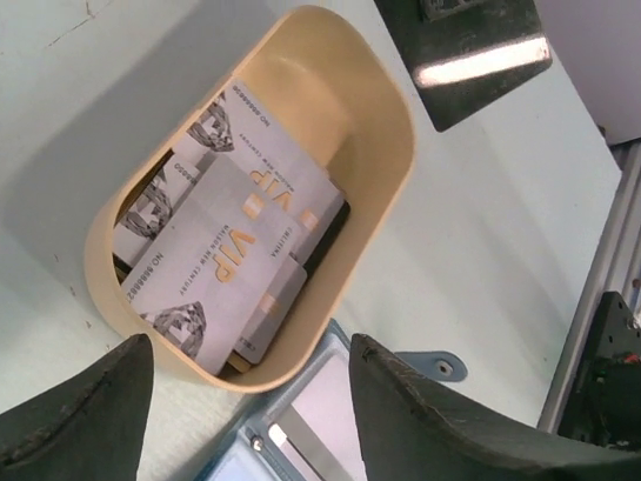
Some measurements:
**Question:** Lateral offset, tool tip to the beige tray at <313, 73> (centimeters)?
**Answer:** 3.4 centimeters to the right.

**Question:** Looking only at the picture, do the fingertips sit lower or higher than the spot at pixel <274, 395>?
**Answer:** The fingertips are higher in the picture.

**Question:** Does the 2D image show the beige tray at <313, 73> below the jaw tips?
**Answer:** No.

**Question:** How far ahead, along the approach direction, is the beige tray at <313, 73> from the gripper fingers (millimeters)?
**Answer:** 186 millimeters along the approach axis.

